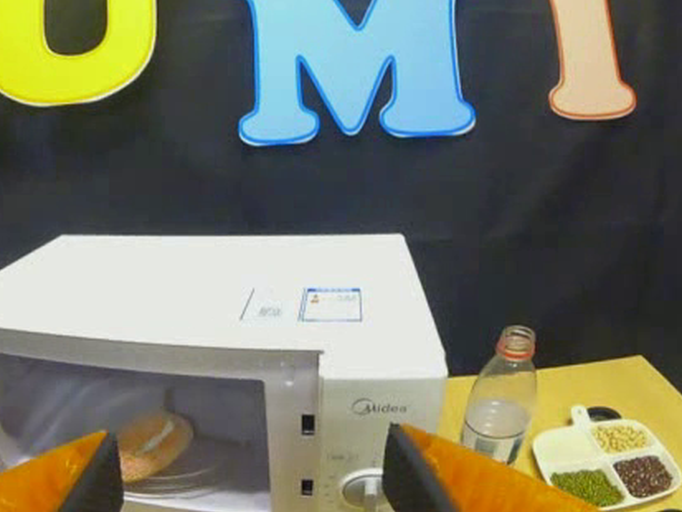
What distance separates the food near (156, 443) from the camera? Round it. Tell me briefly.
Somewhere near 47 centimeters.
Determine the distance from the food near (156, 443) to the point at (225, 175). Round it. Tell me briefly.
That's roughly 43 centimeters.
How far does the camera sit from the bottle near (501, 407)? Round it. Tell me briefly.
About 42 centimeters.
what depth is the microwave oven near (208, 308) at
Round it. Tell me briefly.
About 40 centimeters.
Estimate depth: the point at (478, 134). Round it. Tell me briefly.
Around 75 centimeters.
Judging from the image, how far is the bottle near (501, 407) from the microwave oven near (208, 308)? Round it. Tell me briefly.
Around 26 centimeters, point to point.
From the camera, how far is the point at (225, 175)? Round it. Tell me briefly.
About 72 centimeters from the camera.
